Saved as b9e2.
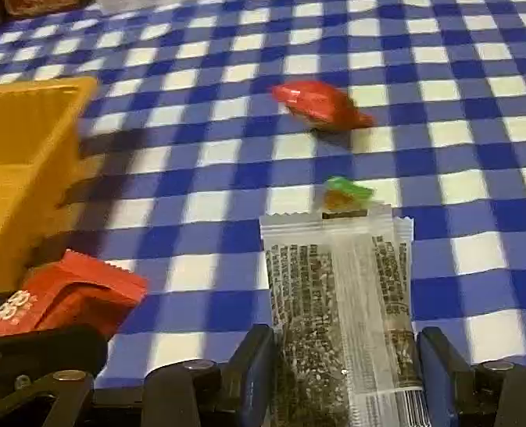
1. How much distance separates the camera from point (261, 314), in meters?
0.310 m from the camera.
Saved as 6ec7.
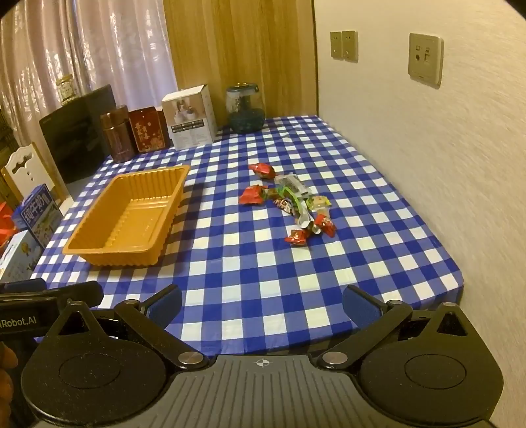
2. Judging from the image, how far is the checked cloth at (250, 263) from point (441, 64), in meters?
0.451 m
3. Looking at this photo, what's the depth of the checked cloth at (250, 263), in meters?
Approximately 0.375 m.
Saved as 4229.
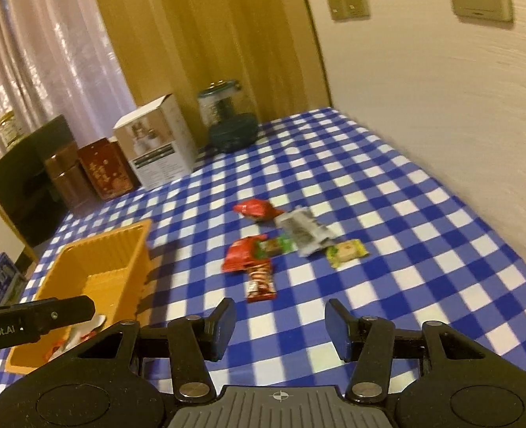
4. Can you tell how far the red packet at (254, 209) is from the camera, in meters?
0.409 m.
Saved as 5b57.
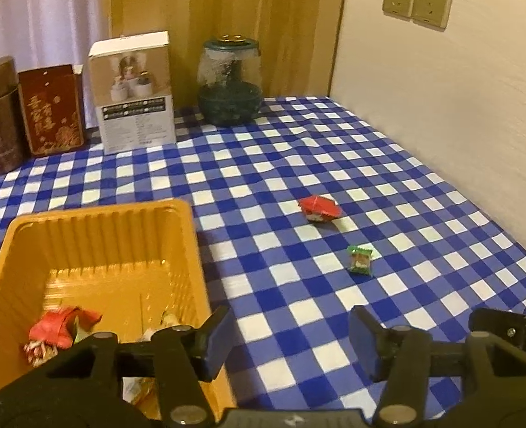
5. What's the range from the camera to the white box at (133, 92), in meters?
It's about 0.536 m away.
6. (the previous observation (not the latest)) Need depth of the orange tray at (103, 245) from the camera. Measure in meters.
About 0.450 m from the camera.
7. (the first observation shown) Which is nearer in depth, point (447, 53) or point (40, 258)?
I'd say point (40, 258).
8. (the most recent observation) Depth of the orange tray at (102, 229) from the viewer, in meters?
0.368 m, roughly.
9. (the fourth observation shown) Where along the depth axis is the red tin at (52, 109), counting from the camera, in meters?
I'd estimate 0.525 m.
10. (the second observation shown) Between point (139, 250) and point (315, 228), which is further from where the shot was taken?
It's point (315, 228).
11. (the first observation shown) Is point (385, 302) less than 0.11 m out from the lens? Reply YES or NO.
NO
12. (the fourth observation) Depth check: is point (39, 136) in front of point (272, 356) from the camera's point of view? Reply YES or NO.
NO
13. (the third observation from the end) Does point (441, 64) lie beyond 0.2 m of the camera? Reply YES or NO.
YES
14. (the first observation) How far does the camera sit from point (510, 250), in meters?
0.306 m or so.
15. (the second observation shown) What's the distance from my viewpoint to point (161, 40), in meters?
1.164 m from the camera.
